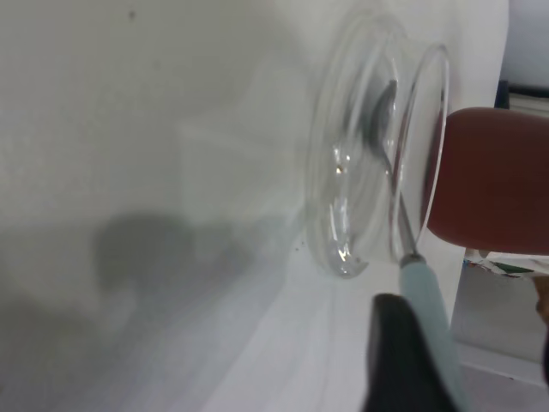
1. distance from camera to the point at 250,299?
Approximately 14.1 cm.
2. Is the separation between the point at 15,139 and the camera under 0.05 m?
nope
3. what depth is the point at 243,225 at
The camera is 12.9 cm from the point at 243,225.
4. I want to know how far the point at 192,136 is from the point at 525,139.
Estimated: 25.8 cm.
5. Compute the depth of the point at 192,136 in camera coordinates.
10.2 cm or so.
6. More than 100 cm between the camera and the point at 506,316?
yep
